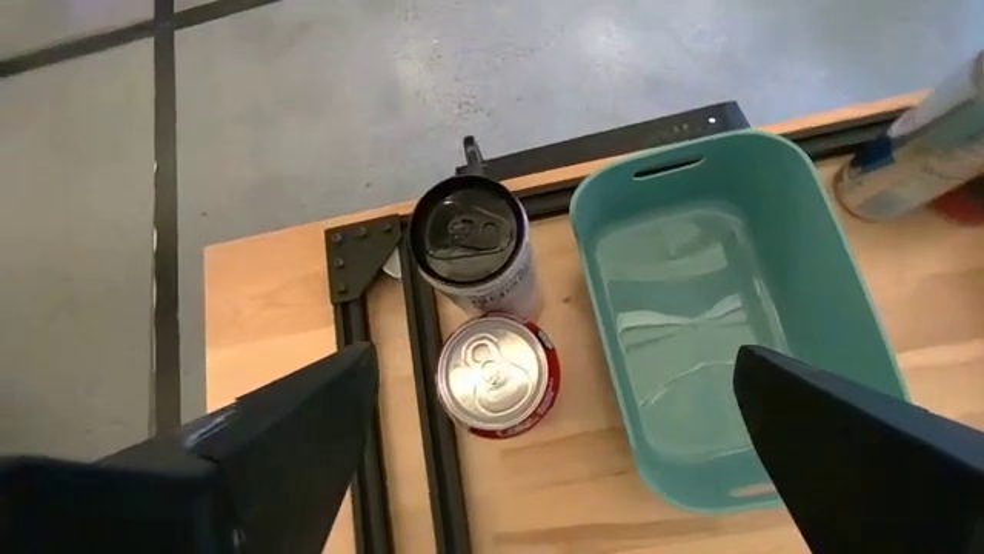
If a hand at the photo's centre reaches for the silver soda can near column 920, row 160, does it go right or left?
right
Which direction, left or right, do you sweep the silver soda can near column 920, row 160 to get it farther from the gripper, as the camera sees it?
right
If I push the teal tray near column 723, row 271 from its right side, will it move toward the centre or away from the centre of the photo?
toward the centre
